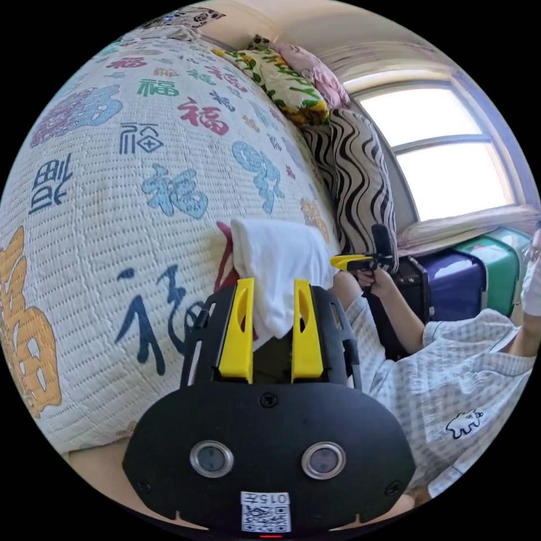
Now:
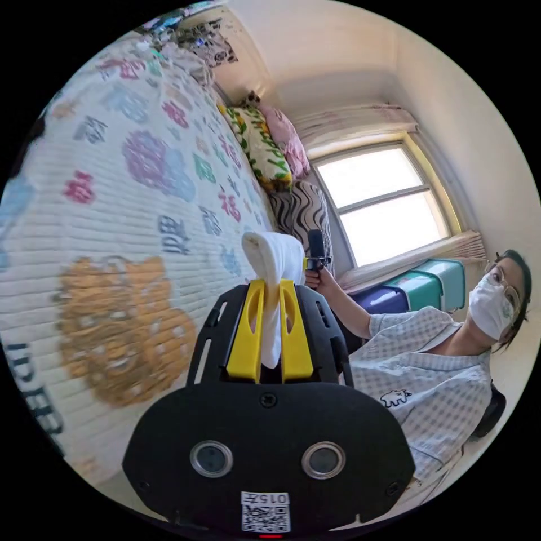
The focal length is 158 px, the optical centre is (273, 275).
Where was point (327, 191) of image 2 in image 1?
[376, 126]
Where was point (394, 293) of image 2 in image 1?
[469, 263]
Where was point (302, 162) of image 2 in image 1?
[337, 91]
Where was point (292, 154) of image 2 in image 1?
[322, 82]
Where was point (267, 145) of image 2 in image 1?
[287, 75]
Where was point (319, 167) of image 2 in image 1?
[362, 101]
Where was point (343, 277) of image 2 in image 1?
[405, 232]
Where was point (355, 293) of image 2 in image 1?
[422, 255]
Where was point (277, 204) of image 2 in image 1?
[313, 139]
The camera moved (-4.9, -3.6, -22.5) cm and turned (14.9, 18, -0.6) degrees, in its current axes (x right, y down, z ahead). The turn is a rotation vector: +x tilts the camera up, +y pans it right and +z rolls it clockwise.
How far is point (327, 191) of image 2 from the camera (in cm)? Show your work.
Match in image 1: (376, 126)
Lens distortion: too large to triangulate
Depth ≈ 135.4 cm
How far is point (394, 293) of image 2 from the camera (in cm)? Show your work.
Match in image 1: (469, 263)
Lens distortion: too large to triangulate
Depth ≈ 80.6 cm
